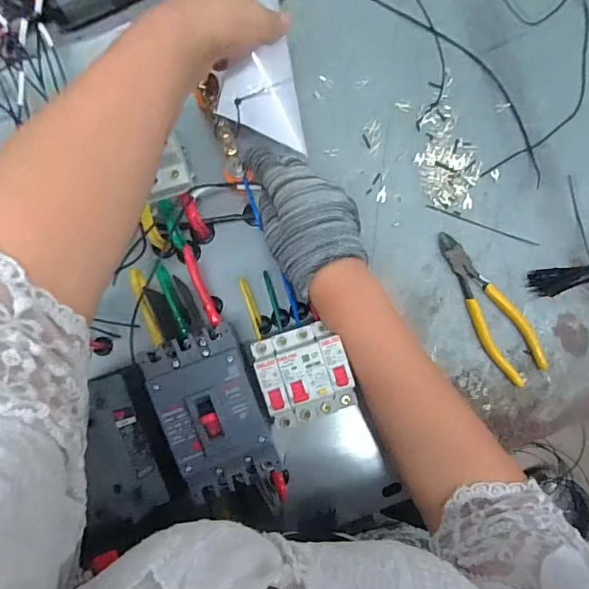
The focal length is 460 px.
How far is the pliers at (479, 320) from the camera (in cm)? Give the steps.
Edges: (446, 233), (541, 371)
True size across the view ≈ 16.8 cm
Size in the image = √((541 − 446)² + (371 − 233)²) = 168 px
Distance from the camera = focal length × true size / size in the image = 460 × 16.8 / 168 = 46.0 cm
